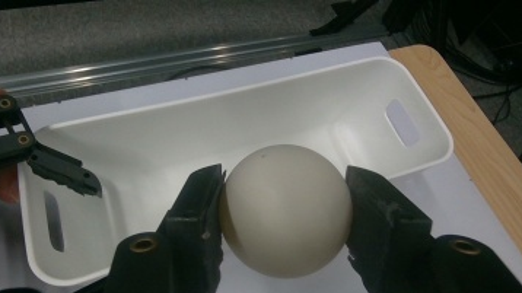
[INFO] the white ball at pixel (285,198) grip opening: 1.5 inches
